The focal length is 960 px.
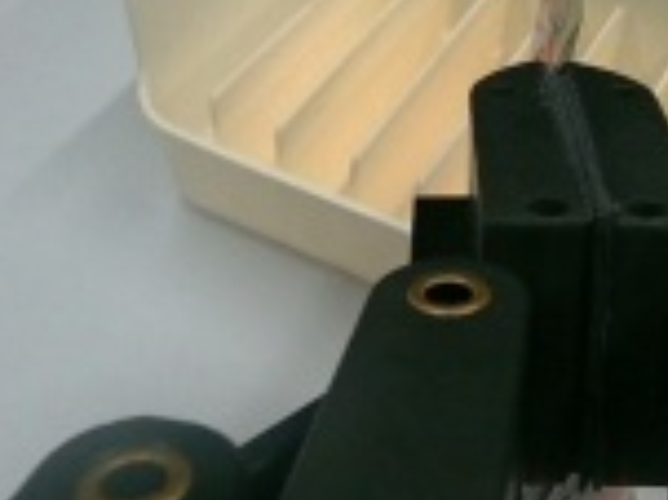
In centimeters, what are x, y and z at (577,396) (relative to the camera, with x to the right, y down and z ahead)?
(2.4, 1.4, 9.2)

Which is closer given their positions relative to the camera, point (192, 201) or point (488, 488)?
point (488, 488)

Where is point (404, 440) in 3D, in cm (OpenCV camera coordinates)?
(0.5, 1.2, 6.4)

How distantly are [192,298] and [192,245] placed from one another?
0.079 feet

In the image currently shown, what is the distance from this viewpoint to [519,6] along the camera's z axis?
37.8 centimetres

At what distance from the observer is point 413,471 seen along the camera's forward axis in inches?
2.40

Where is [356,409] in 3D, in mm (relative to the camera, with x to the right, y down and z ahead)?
(2, 11, 67)

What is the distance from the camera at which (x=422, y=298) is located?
0.081m

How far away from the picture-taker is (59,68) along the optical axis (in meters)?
0.434

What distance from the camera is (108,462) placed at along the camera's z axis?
0.218 ft

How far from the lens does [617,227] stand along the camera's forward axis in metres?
0.084

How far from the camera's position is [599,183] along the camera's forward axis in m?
0.092

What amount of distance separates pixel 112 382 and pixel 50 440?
2.5 cm

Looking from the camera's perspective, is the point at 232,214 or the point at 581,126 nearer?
the point at 581,126

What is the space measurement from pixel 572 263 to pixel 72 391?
26.5cm

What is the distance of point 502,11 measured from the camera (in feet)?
1.245

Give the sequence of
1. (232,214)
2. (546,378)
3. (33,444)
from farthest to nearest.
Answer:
(232,214), (33,444), (546,378)

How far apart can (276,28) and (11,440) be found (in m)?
0.184

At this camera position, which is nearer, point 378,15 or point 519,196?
point 519,196

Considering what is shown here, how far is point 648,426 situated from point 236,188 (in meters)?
0.259

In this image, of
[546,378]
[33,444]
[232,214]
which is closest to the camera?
[546,378]

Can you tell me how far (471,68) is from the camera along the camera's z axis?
37.6 centimetres
